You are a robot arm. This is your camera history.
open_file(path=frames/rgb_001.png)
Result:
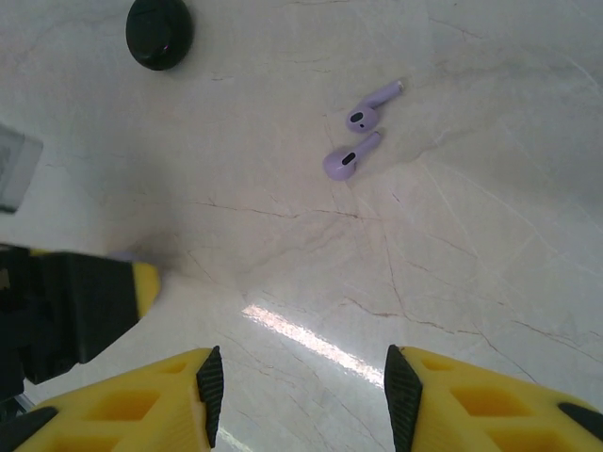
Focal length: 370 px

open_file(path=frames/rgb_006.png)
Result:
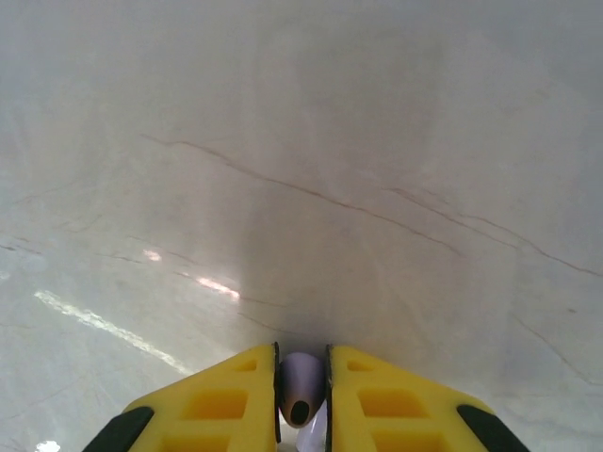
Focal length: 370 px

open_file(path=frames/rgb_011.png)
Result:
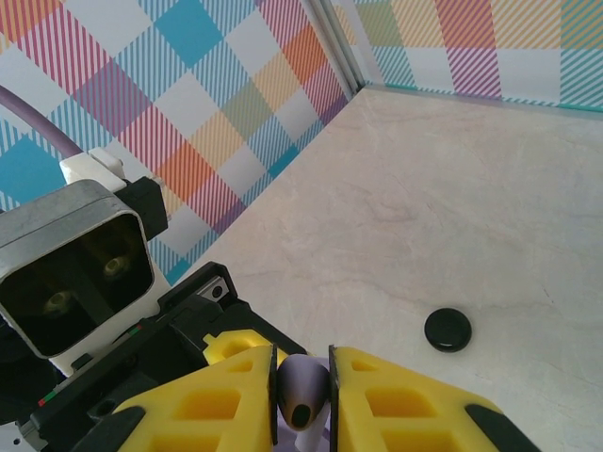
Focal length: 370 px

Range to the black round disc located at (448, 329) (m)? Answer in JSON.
{"answer_m": 0.401}

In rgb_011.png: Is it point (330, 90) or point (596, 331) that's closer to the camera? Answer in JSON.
{"answer": "point (596, 331)"}

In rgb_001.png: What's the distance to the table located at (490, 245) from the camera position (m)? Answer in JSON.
{"answer_m": 0.170}

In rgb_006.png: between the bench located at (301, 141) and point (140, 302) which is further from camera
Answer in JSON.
{"answer": "point (140, 302)"}

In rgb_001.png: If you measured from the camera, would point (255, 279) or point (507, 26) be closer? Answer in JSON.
{"answer": "point (507, 26)"}

